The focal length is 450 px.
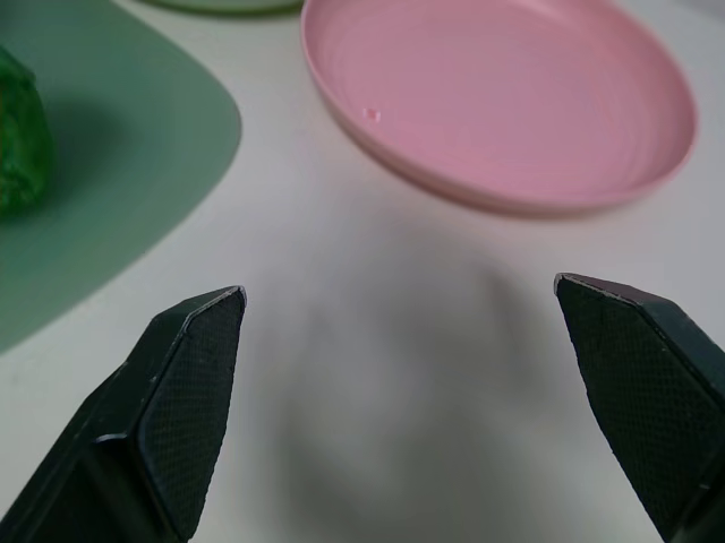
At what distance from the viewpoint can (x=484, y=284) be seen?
172mm

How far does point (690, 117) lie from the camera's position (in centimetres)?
22.3

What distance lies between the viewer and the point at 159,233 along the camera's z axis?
16.3cm

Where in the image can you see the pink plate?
[499, 102]

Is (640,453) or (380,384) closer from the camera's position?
(640,453)

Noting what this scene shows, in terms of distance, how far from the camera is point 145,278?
0.15m

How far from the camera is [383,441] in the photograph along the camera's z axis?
133 mm

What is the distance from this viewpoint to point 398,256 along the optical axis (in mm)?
176

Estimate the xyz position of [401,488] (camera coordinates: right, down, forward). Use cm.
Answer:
(1.3, 6.2, 12.7)

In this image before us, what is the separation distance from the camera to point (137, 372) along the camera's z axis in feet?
0.21

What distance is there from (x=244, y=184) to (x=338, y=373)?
8.9 centimetres

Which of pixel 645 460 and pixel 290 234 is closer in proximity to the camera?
pixel 645 460

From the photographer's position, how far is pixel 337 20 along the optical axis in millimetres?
238

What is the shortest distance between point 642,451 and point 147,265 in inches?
5.88

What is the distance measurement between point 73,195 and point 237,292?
0.11m

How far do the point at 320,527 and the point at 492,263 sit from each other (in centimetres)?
11.5

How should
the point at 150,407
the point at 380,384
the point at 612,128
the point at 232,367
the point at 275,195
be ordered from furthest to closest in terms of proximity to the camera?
the point at 612,128
the point at 275,195
the point at 380,384
the point at 232,367
the point at 150,407

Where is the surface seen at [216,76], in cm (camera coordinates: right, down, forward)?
(-6.8, -9.5, 21.6)
